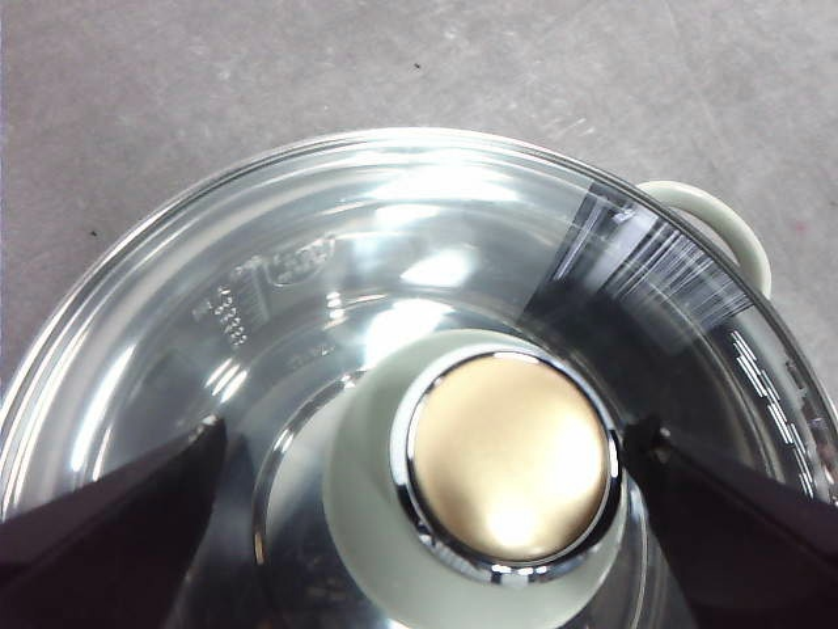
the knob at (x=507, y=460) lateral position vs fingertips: right 15mm
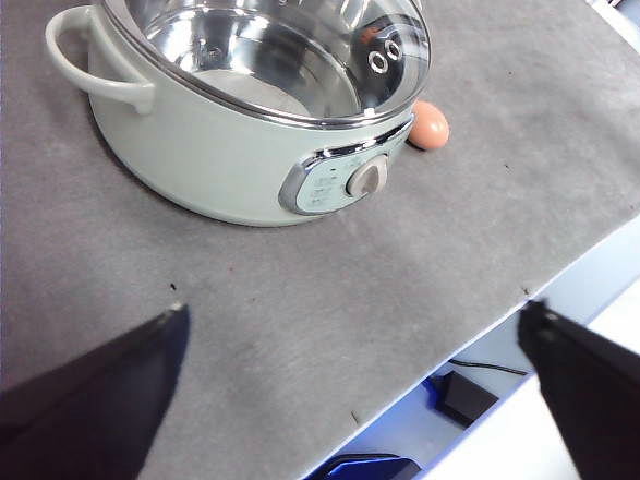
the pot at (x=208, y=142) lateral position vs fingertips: left 90mm
